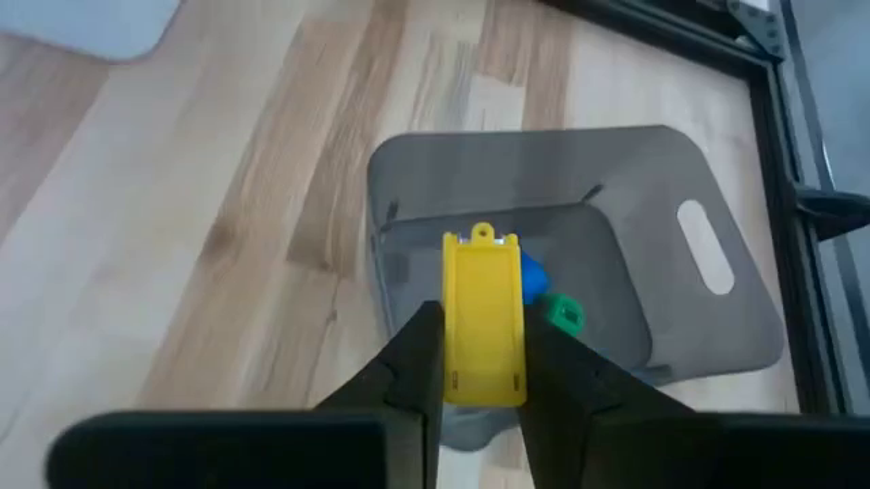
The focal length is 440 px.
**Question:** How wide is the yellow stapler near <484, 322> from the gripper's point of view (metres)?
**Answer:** Something like 0.016 metres.

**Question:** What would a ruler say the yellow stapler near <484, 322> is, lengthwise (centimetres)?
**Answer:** close to 3.9 centimetres

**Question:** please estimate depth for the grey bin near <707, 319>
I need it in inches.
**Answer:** The depth is 9.7 inches.

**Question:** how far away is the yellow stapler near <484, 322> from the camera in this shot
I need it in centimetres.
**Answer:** Depth: 9.2 centimetres.

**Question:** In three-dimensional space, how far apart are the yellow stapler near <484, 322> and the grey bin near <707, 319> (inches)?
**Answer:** Close to 8.3 inches.

